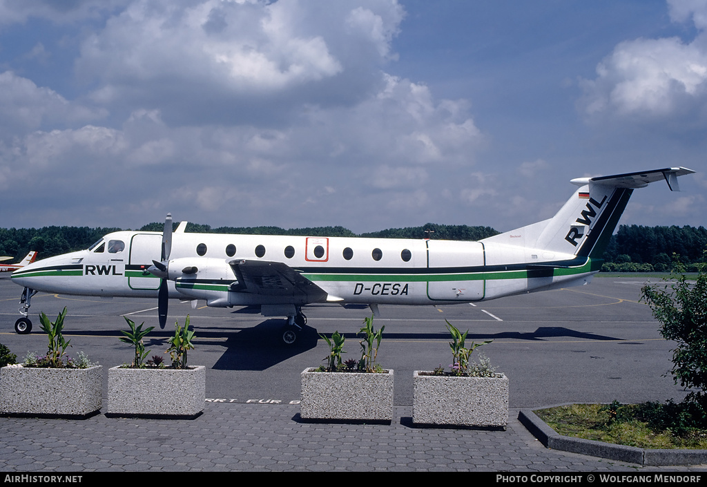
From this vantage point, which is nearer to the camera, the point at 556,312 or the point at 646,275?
the point at 556,312

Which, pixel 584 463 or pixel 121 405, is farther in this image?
pixel 121 405

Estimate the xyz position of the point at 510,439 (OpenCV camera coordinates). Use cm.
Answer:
(217, 270, 655)

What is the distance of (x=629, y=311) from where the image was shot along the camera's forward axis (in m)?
25.4

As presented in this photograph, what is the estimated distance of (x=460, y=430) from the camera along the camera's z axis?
22.7 ft

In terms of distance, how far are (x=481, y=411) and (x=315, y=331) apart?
427 inches

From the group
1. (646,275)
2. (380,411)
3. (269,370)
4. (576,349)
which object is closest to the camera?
(380,411)

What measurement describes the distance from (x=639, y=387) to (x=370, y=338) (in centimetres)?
636

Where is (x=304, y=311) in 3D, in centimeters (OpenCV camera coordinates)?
(-247, 342, 2373)

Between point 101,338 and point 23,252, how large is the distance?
80035 mm

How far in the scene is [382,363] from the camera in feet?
39.5

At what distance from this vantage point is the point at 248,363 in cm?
1178

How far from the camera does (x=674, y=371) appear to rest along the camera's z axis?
21.9ft

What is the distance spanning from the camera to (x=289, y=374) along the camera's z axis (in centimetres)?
1066

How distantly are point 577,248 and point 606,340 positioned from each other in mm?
3204

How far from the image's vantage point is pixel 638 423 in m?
6.73

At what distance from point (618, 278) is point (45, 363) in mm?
68538

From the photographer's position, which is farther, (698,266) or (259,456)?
(698,266)

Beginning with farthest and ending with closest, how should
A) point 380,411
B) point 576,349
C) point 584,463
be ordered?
point 576,349 → point 380,411 → point 584,463

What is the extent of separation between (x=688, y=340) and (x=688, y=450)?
170 centimetres

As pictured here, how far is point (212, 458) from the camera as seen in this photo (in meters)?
5.68

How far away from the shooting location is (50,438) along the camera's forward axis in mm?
6285

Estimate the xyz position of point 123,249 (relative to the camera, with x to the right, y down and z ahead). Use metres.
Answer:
(-7.54, 0.18, 15.60)
